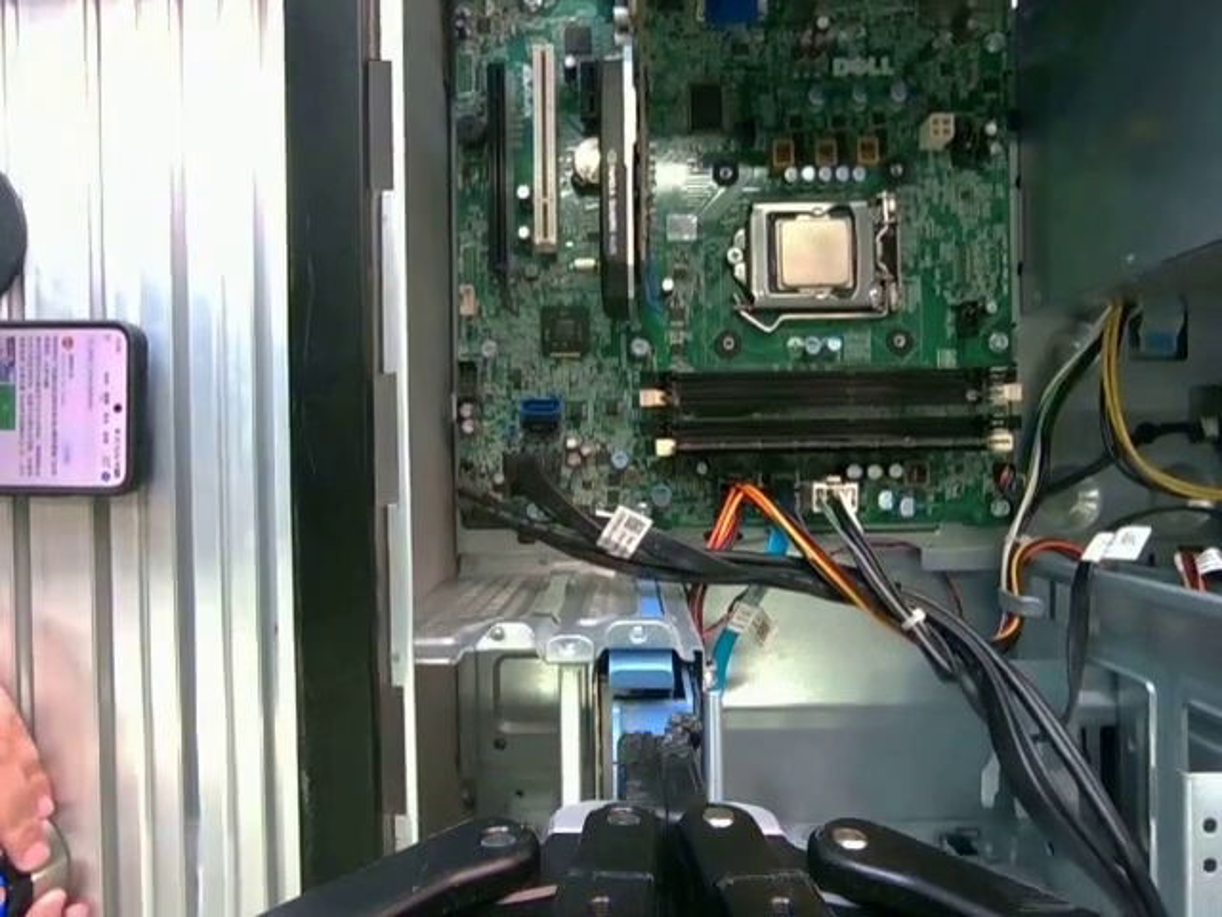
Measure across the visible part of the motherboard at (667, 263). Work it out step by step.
Real size ≈ 24.4 cm
Edges: (459, 263), (1011, 263)
Size in the image = 1011 - 459 = 552 px
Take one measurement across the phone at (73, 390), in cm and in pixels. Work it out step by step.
Real size ≈ 7.8 cm
Edges: (73, 323), (73, 493)
Size in the image = 493 - 323 = 170 px
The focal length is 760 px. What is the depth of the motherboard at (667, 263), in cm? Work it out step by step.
Depth = focal length * real size / size in the image = 760 * 24.4 / 552 = 33.6 cm
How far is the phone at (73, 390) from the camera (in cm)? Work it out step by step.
Depth = focal length * real size / size in the image = 760 * 7.8 / 170 = 34.9 cm
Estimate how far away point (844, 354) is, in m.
0.33
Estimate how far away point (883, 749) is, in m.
0.35
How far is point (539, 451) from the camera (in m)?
0.33
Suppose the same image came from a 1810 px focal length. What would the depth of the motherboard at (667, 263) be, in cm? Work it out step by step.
Depth = focal length * real size / size in the image = 1810 * 24.4 / 552 = 80.0 cm
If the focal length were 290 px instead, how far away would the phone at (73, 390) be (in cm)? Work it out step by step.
Depth = focal length * real size / size in the image = 290 * 7.8 / 170 = 13.3 cm
